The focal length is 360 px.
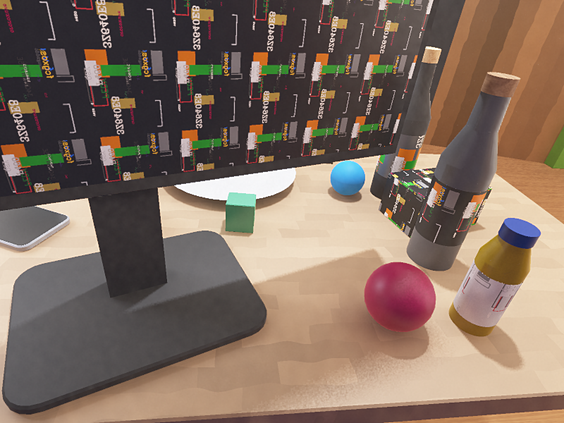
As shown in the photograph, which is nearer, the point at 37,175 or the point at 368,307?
the point at 37,175

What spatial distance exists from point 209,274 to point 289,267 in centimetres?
9.6

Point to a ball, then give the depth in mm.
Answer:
(347, 178), 559 mm

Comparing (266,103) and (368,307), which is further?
(368,307)

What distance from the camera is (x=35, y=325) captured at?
0.317m

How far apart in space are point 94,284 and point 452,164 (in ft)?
1.304

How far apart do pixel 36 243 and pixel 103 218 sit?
17.7cm

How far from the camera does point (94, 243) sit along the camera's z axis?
0.432 meters

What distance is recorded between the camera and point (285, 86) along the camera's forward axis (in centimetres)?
31.1

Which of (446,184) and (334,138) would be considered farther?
(446,184)

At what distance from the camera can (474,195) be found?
0.393 metres

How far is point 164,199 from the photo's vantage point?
53.1cm

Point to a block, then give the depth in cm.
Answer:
(240,212), 46.2 cm

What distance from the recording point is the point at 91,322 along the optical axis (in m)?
0.326

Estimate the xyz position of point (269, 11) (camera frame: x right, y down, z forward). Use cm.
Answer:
(-0.9, -15.2, 27.2)

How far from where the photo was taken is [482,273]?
0.340 m

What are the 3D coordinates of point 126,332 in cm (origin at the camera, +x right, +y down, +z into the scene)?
(-13.9, 10.8, 32.0)

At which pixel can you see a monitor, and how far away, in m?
(166, 123), 0.279 m

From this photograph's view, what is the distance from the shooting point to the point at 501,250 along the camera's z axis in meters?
0.326

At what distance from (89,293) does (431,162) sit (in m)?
0.670
